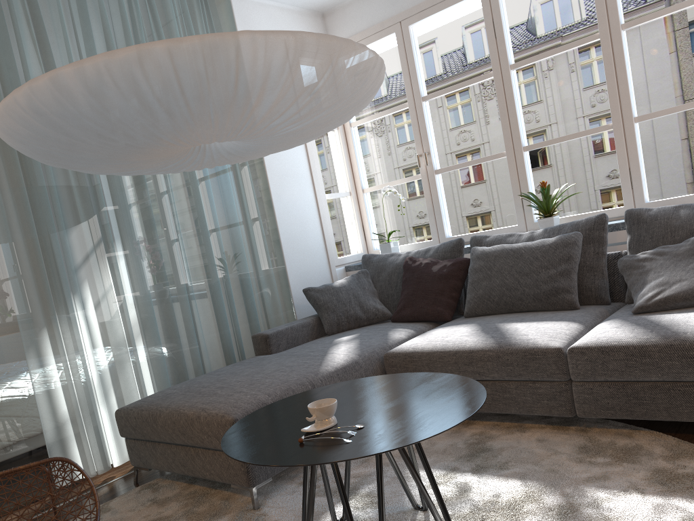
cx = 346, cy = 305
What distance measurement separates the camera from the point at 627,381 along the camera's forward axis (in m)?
2.36

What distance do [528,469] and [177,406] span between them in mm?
1543

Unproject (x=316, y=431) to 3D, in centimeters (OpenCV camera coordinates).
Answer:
(-9, 37, 177)

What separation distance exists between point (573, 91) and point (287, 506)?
2375 inches

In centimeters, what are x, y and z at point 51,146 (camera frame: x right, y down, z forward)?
(-99, -53, 201)

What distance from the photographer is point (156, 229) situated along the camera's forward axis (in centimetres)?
349

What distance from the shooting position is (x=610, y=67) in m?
3.53

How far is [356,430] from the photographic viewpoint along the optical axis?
5.62 feet

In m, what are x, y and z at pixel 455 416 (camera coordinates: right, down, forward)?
(0.30, 0.31, 1.66)

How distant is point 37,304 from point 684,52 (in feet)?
190

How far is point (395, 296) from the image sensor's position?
3.94 metres

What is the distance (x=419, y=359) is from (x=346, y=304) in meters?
1.03

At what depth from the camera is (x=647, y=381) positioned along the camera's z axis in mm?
2317

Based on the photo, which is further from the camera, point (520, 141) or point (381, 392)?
point (520, 141)

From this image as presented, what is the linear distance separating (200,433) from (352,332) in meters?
1.39

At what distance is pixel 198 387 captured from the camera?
117 inches

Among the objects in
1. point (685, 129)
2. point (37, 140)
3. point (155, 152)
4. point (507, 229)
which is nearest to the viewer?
point (37, 140)

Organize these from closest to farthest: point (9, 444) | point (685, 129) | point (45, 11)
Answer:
1. point (9, 444)
2. point (45, 11)
3. point (685, 129)

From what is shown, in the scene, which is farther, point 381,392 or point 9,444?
point 9,444

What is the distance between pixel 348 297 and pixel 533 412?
1.60 metres

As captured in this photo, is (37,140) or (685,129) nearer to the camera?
(37,140)

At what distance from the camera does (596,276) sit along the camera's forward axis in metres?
3.15

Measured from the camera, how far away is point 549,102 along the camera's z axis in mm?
56640
